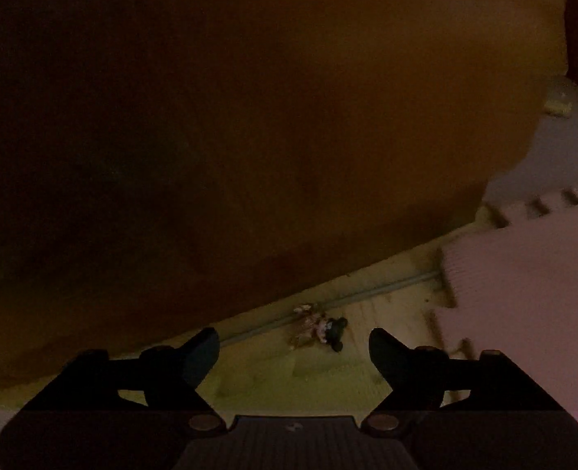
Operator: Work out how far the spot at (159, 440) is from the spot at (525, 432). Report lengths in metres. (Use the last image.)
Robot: around 0.075 meters
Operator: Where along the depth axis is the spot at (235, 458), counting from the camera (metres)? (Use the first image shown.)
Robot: around 0.043 meters
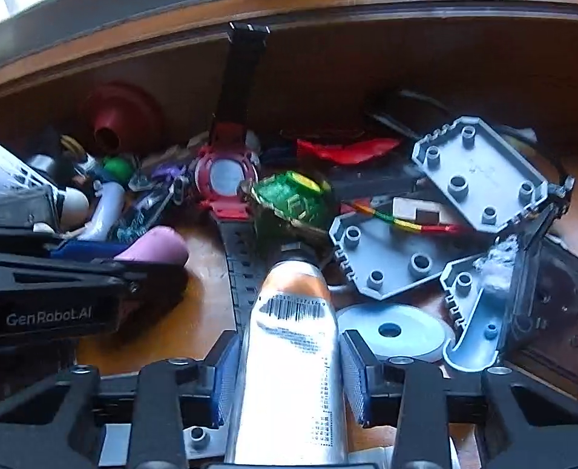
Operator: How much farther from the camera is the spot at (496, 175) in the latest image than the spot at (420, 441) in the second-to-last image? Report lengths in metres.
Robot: 0.158 meters
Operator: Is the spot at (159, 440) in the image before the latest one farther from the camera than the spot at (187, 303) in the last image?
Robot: no
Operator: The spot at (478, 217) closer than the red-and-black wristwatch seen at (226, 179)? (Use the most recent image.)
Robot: yes
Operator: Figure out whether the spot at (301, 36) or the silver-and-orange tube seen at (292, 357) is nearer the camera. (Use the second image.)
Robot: the silver-and-orange tube seen at (292, 357)
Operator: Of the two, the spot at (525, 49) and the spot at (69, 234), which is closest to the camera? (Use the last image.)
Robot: the spot at (525, 49)
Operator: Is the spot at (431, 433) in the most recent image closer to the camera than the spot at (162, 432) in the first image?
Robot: no
